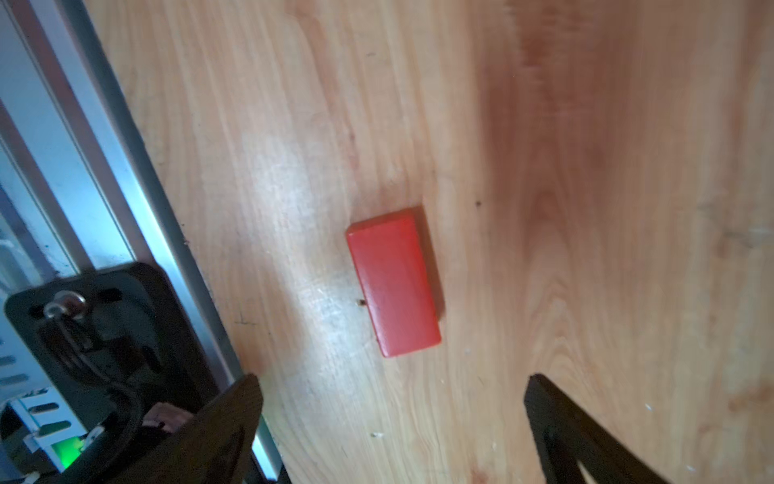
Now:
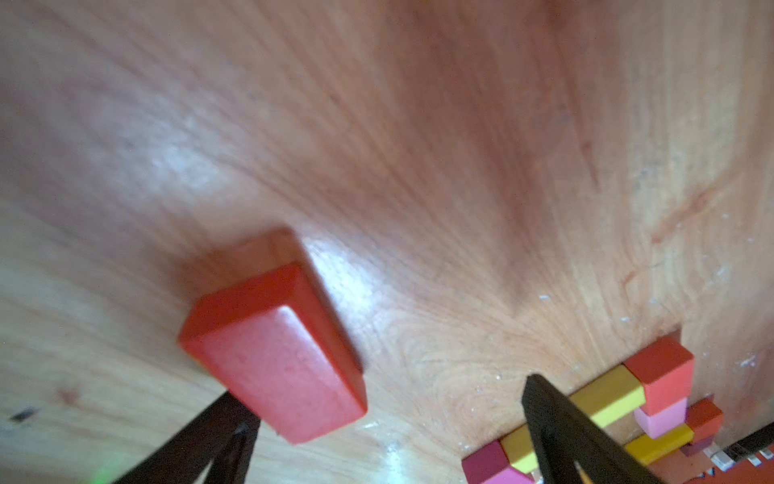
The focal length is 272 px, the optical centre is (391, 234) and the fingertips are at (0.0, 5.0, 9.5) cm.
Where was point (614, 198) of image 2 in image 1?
[715, 357]
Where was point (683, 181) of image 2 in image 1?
[759, 373]
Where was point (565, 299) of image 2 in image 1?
[660, 419]
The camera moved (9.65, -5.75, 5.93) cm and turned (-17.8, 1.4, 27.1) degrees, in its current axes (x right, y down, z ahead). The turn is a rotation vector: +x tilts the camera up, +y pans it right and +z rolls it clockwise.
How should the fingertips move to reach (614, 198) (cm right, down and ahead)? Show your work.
Same point in image 1: (715, 357)
Lens distortion: small
Without the rotation = (715, 357) rotated by (17.8, -1.4, -27.1) degrees = (699, 117)
Shift in x = 699 - 614 = 85 px
Pixels from centre = 699 - 391 = 308 px
Depth = (focal length * move right - pixels from centre * move ahead) / shift = (272 * 9.65 - 308 * 5.93) / 85 = (2624.8 - 1826.44) / 85 = 798.36 / 85 = 9.4 cm
Right of the camera = (x - centre x) * depth / focal length = (614 - 391) * 9.4 / 272 = 7.7 cm
Down from the camera = (y - centre y) * depth / focal length = (198 - 234) * 9.4 / 272 = -1.2 cm
Offset = (right, down, depth) - fingertips = (7.7, -1.2, 9.4) - (0.0, 5.0, 9.5) = (7.7, -6.2, -0.1) cm
Would the fingertips close on that exact spot? no
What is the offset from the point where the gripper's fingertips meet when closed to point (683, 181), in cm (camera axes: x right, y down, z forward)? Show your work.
Same point in image 1: (759, 373)
Lens distortion: small, but non-square pixels can throw off triangulation
Estimated depth ~ 9.7 cm
Right of the camera = (x - centre x) * depth / focal length = (683 - 391) * 9.7 / 272 = 10.4 cm
Down from the camera = (y - centre y) * depth / focal length = (181 - 234) * 9.7 / 272 = -1.9 cm
Offset = (right, down, depth) - fingertips = (10.4, -1.9, 9.7) - (0.0, 5.0, 9.5) = (10.4, -6.9, 0.2) cm
Would the fingertips close on that exact spot? no
